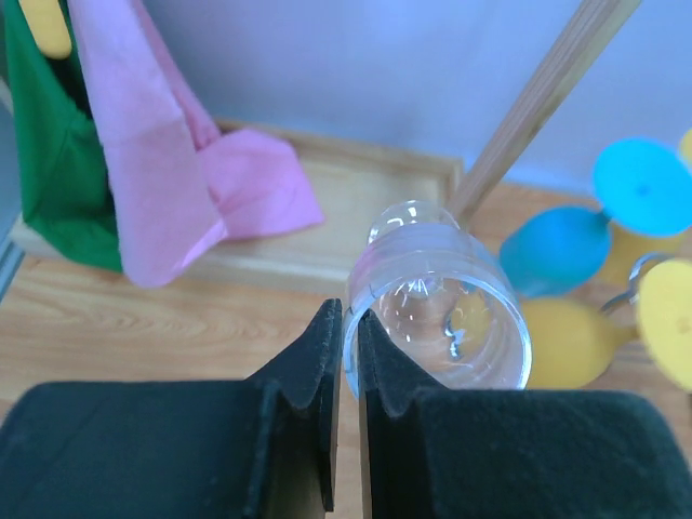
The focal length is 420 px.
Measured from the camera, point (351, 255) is 23.7 in away.
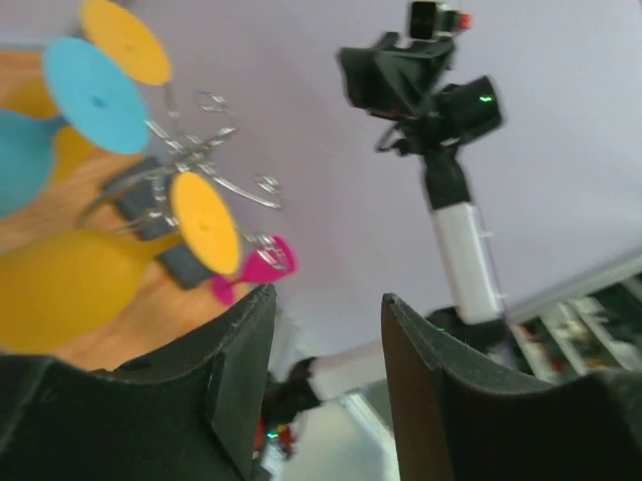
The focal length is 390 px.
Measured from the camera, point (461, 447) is 2.4 in away.
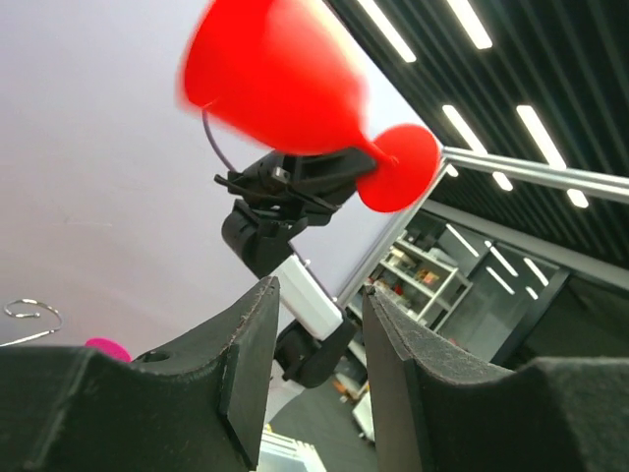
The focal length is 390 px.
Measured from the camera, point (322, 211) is 19.9 in away.
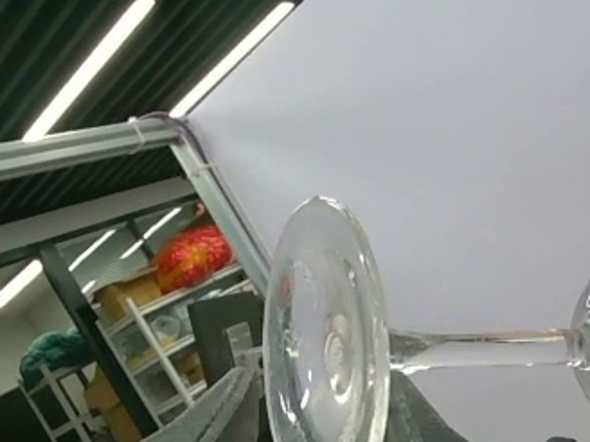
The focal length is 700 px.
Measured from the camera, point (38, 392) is 173.2 in away.
